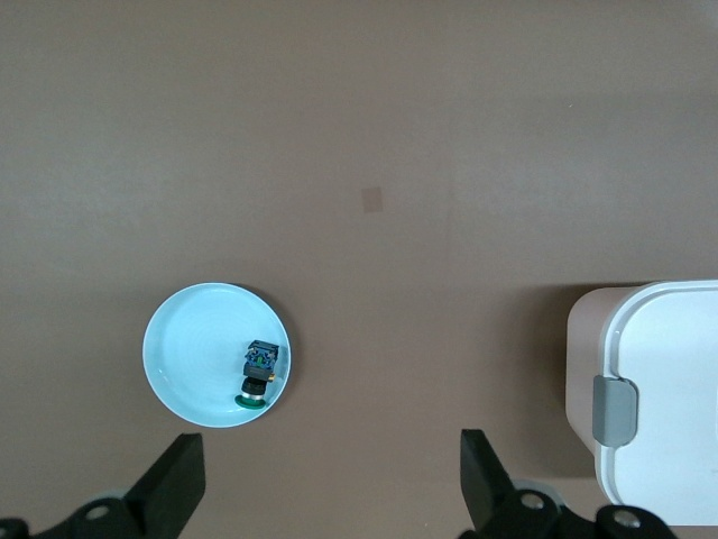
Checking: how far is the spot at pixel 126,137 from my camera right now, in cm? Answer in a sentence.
The estimated depth of the spot at pixel 126,137 from the camera is 53.0 centimeters.
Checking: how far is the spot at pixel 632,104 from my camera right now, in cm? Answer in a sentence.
The estimated depth of the spot at pixel 632,104 from the camera is 51.8 centimeters.
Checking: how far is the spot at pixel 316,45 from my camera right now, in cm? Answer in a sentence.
The estimated depth of the spot at pixel 316,45 from the camera is 51.7 centimeters.
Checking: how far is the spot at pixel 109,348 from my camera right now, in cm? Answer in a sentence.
The estimated depth of the spot at pixel 109,348 from the camera is 55.7 centimeters.
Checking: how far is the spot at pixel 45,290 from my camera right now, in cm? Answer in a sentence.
The estimated depth of the spot at pixel 45,290 from the camera is 55.1 centimeters.
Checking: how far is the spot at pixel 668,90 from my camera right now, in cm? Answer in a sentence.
The estimated depth of the spot at pixel 668,90 from the camera is 51.6 centimeters.
